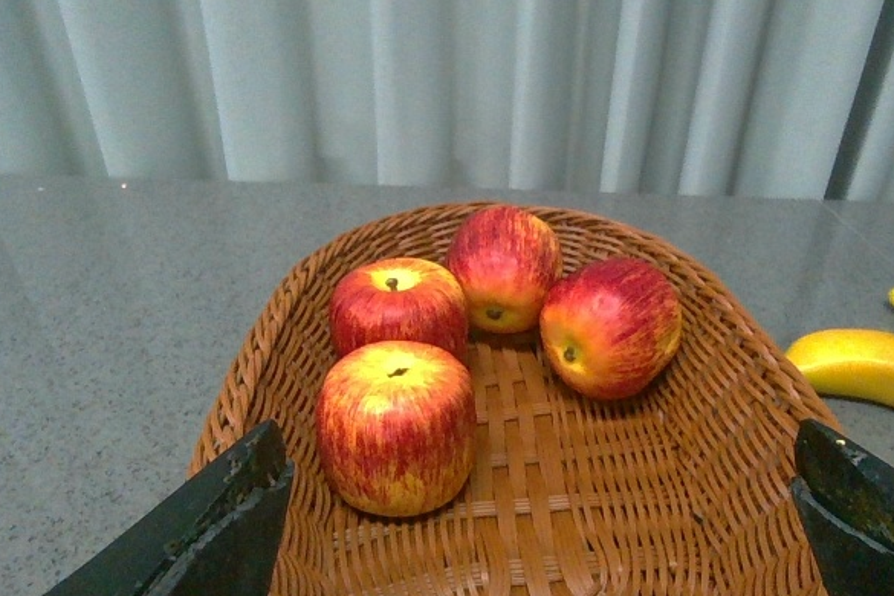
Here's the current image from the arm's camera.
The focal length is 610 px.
The TCP must translate sideways to align with the shallow woven wicker basket at (630, 527), by 5.7 cm to the right.
The gripper's remaining advance to be level with the red apple at (503, 257) is 23.0 cm.
Along the gripper's pointing direction, the shallow woven wicker basket at (630, 527) lies ahead of the fingertips by 9.6 cm.
